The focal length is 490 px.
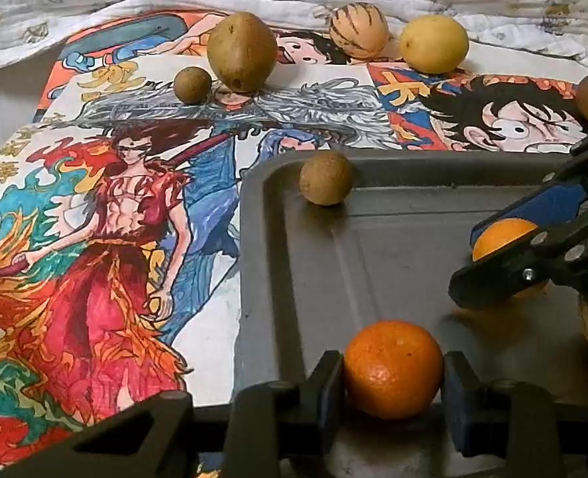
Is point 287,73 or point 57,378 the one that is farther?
point 287,73

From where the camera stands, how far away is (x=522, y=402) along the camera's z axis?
9.0 cm

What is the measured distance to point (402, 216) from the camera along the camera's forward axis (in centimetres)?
24.9

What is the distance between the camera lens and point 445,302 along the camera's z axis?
0.671ft

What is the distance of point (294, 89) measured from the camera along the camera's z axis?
369 millimetres

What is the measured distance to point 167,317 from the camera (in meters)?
0.202

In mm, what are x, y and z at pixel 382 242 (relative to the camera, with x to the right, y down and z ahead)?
(42, 2, 234)

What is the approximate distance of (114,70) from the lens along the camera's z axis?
0.378 m

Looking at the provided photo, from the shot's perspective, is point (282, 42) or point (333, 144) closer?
point (333, 144)

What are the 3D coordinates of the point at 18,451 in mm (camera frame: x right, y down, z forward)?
(-95, 67, 133)

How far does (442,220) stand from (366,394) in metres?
0.132

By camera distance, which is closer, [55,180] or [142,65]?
[55,180]

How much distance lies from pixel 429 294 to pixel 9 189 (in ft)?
0.747

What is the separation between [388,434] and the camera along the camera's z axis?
156 millimetres

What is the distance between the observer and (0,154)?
254 mm

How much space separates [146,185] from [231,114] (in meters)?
0.103

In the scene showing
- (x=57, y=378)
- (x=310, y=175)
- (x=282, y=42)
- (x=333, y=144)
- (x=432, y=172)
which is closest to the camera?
(x=57, y=378)

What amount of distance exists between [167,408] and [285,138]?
0.724ft

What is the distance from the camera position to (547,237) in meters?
0.151

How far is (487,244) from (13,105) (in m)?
0.570

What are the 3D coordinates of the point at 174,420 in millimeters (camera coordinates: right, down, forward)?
(-25, 35, 90)

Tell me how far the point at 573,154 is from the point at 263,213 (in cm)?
14.9

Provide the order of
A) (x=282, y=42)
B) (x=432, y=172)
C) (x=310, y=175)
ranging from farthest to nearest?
(x=282, y=42) → (x=432, y=172) → (x=310, y=175)
